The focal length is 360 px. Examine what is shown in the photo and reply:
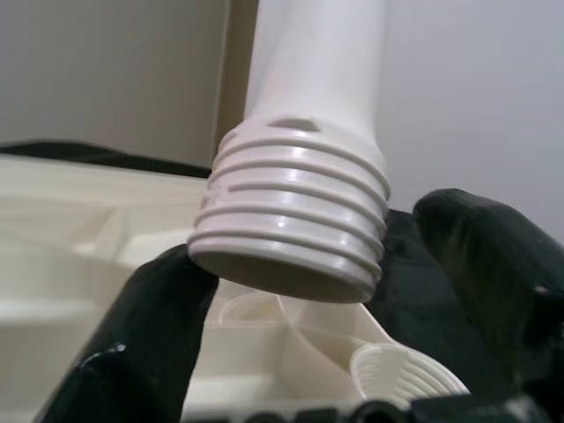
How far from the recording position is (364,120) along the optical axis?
3.33 inches

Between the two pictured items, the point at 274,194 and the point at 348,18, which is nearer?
the point at 274,194

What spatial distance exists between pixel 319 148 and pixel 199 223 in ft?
0.09

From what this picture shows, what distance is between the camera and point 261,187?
0.07 meters

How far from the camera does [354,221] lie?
0.07 metres

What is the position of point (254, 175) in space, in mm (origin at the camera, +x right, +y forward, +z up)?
(-6, 69, 7)

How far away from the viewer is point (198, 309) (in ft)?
0.27

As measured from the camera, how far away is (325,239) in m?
0.07

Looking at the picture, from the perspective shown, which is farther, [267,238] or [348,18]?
[348,18]

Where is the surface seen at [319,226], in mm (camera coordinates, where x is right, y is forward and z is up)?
(7, 66, -3)

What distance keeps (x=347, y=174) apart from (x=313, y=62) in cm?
3.9

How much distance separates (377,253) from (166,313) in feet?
0.15

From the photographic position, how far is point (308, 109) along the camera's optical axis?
0.08m

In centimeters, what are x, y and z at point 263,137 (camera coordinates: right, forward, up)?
(-0.4, 7.2, 1.5)

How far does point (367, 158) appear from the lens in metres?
0.07

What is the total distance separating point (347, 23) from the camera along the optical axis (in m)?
0.10

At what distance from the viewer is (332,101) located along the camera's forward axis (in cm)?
8.3

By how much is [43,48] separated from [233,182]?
98.5 cm
